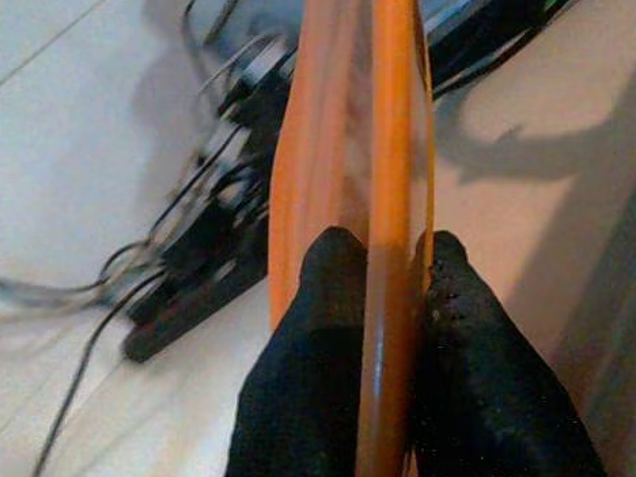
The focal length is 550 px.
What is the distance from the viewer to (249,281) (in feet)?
1.559

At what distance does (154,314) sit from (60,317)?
173 millimetres

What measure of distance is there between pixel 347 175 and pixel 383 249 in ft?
0.209

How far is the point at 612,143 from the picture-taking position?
0.205 meters

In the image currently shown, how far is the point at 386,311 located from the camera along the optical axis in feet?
0.208

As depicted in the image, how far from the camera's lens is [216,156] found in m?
0.630

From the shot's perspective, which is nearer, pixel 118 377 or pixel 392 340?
pixel 392 340

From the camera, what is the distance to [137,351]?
58.0cm

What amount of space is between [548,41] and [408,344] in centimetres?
32.7

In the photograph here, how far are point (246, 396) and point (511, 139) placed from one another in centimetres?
24.7

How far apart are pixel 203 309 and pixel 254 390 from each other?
1.514ft

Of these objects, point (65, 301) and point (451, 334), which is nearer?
point (451, 334)

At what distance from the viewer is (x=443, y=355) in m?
0.065

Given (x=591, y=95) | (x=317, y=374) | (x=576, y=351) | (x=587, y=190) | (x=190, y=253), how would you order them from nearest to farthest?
(x=317, y=374) → (x=576, y=351) → (x=587, y=190) → (x=591, y=95) → (x=190, y=253)

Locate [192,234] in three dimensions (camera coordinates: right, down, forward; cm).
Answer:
(-11.0, -0.4, 48.4)

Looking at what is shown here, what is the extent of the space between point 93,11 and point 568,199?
0.705 m

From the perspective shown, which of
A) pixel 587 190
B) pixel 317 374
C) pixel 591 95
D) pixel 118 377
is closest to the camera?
pixel 317 374

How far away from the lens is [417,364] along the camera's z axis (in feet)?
0.226

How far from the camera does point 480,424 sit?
2.28 inches

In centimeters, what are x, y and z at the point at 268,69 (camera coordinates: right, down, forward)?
(-5.3, -18.3, 58.2)

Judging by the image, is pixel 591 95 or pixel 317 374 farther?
pixel 591 95

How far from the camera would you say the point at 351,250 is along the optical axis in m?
0.083

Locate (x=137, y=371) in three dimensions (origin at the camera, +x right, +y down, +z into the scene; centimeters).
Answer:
(-18.3, 13.5, 57.1)
